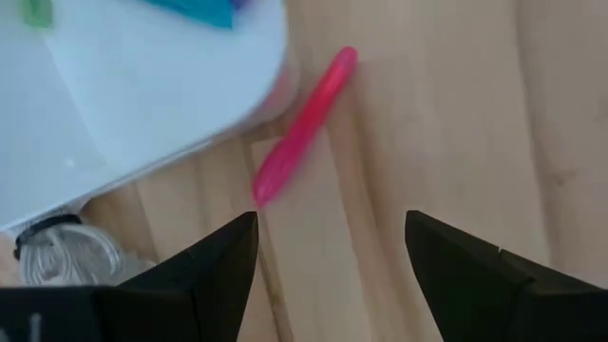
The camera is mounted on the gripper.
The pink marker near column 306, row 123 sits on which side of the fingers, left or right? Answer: left
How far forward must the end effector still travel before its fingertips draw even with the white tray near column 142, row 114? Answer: 2.7 inches
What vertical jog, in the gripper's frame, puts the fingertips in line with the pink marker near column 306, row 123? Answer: 1.0 inches up
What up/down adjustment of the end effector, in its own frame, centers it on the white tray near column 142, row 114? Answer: 1.1 inches up
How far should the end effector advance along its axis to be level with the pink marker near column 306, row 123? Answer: 2.2 inches
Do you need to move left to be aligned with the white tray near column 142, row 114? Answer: yes
